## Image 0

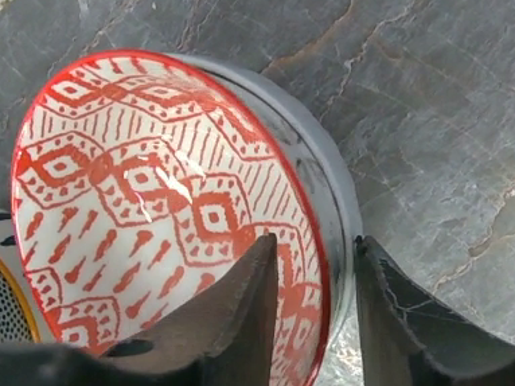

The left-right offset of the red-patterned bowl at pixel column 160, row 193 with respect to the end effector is 56 mm left.
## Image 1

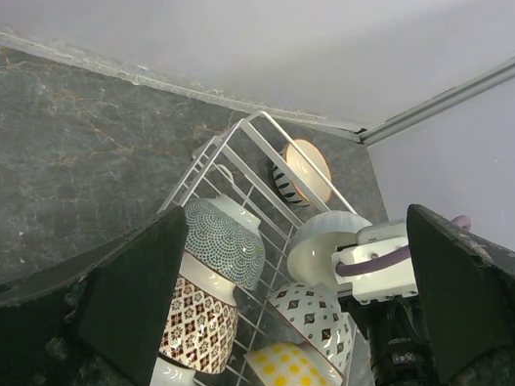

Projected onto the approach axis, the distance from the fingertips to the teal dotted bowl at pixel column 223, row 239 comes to 78 mm.
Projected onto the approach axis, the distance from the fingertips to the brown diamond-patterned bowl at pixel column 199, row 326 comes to 5 mm.
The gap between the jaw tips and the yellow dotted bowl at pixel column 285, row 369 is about 259 mm.
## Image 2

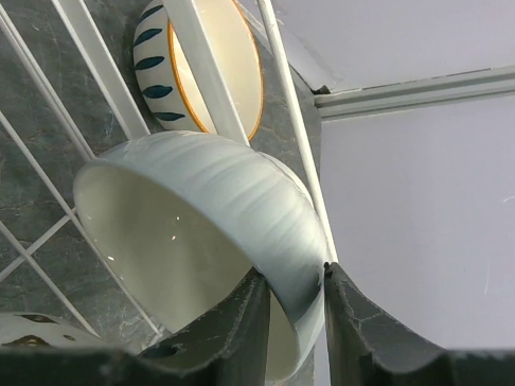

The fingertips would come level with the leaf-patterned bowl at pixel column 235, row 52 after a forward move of 227 mm.
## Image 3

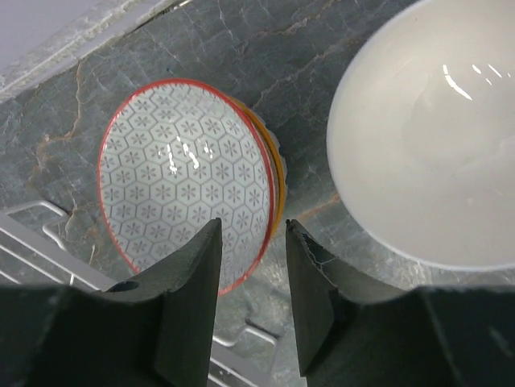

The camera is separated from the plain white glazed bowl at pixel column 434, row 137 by 162 mm.
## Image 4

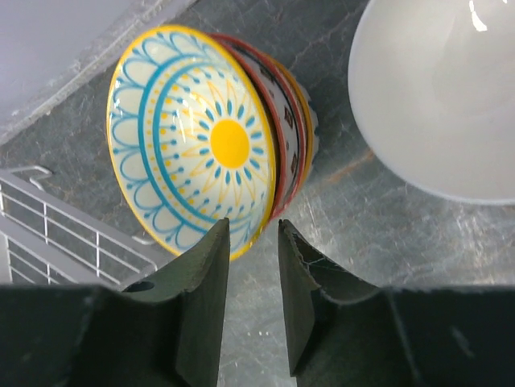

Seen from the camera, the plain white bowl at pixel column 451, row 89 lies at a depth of 169 mm.
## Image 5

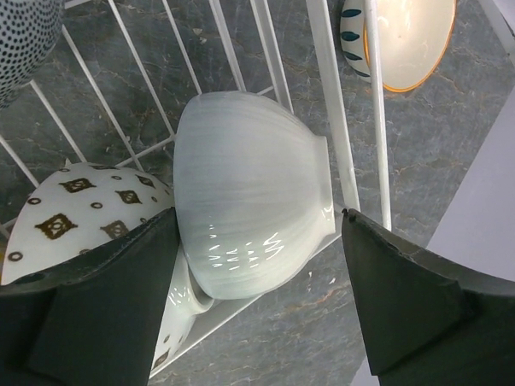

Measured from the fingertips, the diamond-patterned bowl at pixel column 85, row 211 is 73 mm away.
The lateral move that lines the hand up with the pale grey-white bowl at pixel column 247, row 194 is 5 mm left.
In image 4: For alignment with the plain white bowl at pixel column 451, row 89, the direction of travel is right.
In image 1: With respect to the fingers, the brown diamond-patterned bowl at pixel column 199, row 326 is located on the left.
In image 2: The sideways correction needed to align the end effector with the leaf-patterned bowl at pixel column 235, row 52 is 50 mm left.
